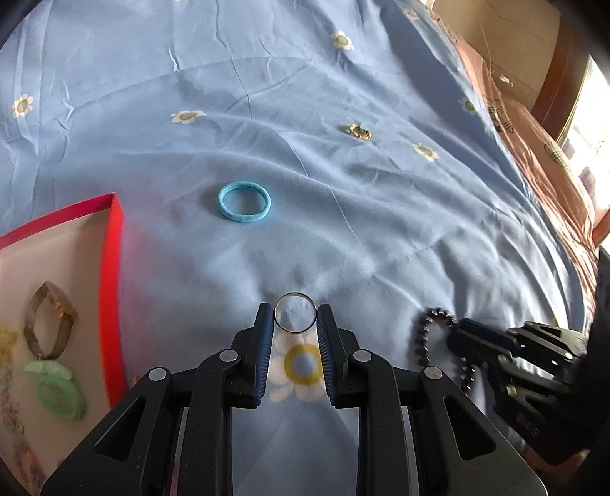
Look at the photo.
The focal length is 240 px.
Between the point at (118, 93) and the printed white-and-yellow daisy near (303, 363), which is further from where the shot was taken?
1) the point at (118, 93)
2) the printed white-and-yellow daisy near (303, 363)
1)
Is the separation between the point at (231, 306) and the camera under 30 centimeters?
1) No
2) Yes
2)
Give me the range from the camera to the shallow red-edged box near (112, 267).
1) 21 centimeters
2) 12 centimeters
2)
